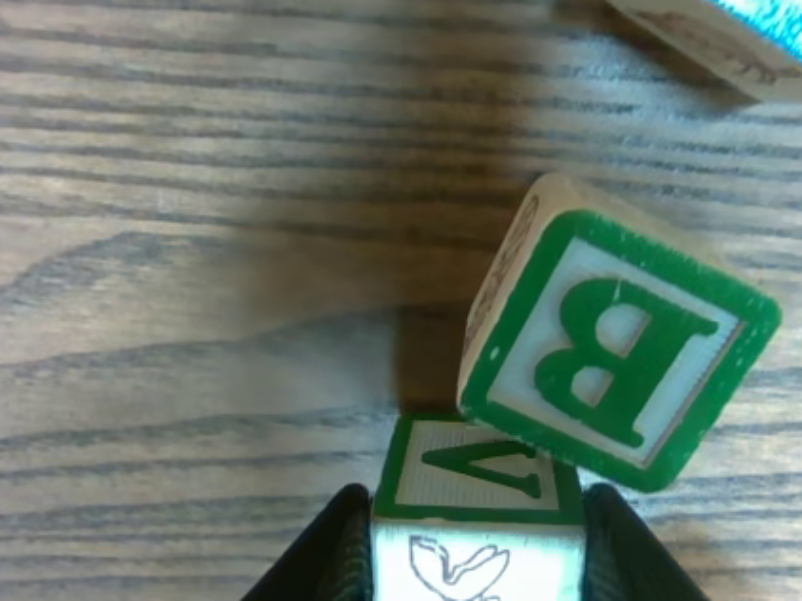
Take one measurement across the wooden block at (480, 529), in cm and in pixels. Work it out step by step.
Actual span ≈ 2.6 cm
Endpoints: (373, 527), (584, 531)
Apparent span = √((584 - 373)² + (531 - 527)²) = 211 px
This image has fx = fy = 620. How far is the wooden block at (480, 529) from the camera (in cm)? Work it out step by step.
Distance from the camera = focal length · actual span / apparent span = 620 · 2.6 / 211 = 7.6 cm
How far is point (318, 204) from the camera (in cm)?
10.1
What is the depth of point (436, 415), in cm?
10.5
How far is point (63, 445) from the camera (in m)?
0.119
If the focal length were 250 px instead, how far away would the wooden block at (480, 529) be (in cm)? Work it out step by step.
Distance from the camera = focal length · actual span / apparent span = 250 · 2.6 / 211 = 3.1 cm
